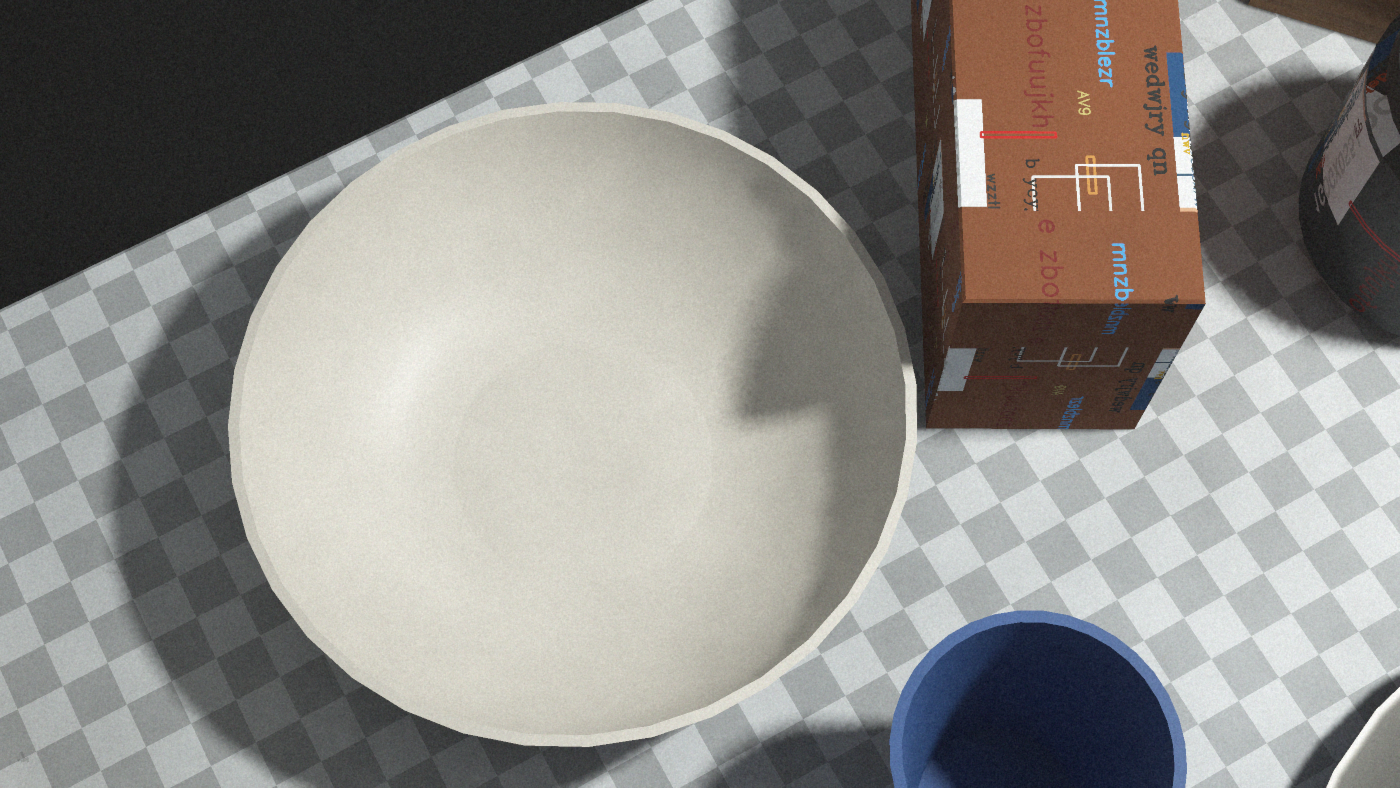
**Question:** checking depth order, the surface at 627,310 or the surface at 323,148 nearer the camera?
Options: the surface at 627,310 | the surface at 323,148
**Answer:** the surface at 627,310

**Question:** checking depth order, the surface at 6,171 or the surface at 752,67 nearer the camera?
Options: the surface at 6,171 | the surface at 752,67
**Answer:** the surface at 752,67

**Question:** What's the z-distance of the bowl at 572,424 from the camera?
Options: 597 mm | 2542 mm | 289 mm | 1232 mm
**Answer:** 597 mm

**Question:** How far into the scene is the surface at 899,396, counting from the camera?
Options: 837 mm | 554 mm
**Answer:** 554 mm

**Question:** Please compute the straight-line distance between the surface at 323,148 and the bowl at 572,424.
Options: 2218 mm | 1113 mm
**Answer:** 1113 mm

**Question:** What's the distance from my viewpoint to the surface at 415,459?
Options: 182 mm | 270 mm | 399 mm | 592 mm
**Answer:** 592 mm

